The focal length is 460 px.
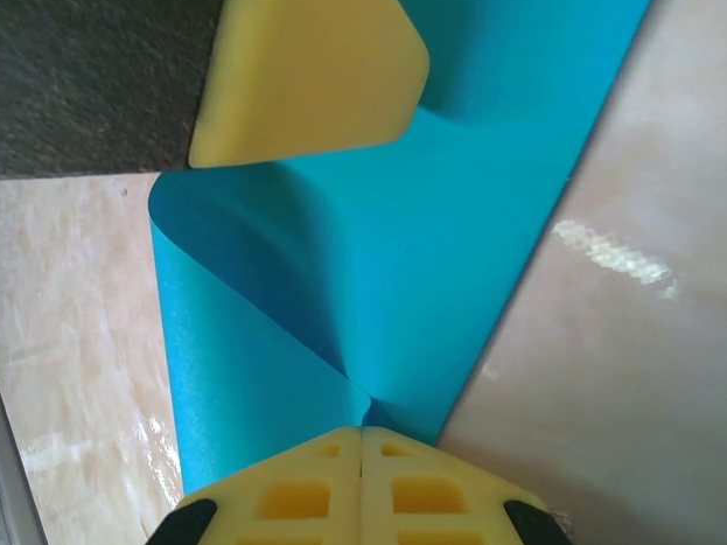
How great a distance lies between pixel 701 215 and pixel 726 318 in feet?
0.047

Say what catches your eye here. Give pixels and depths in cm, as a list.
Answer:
- paper [454,225]: 8.5 cm

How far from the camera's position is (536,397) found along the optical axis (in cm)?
7.6

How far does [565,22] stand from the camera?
72 millimetres

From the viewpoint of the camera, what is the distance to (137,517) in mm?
161

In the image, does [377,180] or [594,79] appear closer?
[594,79]

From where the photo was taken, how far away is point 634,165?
0.223 feet

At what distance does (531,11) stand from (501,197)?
0.100 ft

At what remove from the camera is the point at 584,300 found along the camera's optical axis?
0.235 feet

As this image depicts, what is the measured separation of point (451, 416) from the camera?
0.086m

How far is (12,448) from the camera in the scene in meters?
0.262

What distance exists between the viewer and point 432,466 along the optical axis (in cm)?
7.2

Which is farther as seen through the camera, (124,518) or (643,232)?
(124,518)

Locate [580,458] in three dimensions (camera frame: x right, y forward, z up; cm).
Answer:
(3.4, 7.1, -2.9)

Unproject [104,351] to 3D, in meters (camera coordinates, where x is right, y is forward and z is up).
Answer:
(-0.105, 0.183, -0.032)

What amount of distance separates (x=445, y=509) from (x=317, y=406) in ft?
0.134

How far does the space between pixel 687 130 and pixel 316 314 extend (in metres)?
0.076
